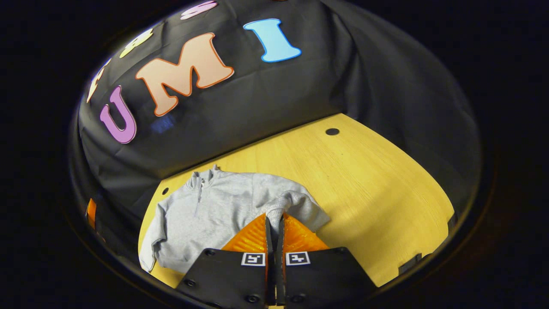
**Question:** Of the surface at [192, 249] and the surface at [374, 223], which is a longer way from the camera? Answer in a sentence.
**Answer:** The surface at [192, 249] is further.

**Question:** What's the distance to the surface at [194, 236] from the camera position, in inches? Answer in a sentence.
**Answer:** It's roughly 10.7 inches from the lens.

**Question:** Tell me the distance from the viewpoint to the surface at [365, 214]. Give it in inches. Tell me briefly.
**Answer:** About 8.6 inches from the camera.

**Question:** Checking: how far is the surface at [252, 233] from my camera right now, in inches? Tell me briefly.
**Answer:** 3.7 inches.

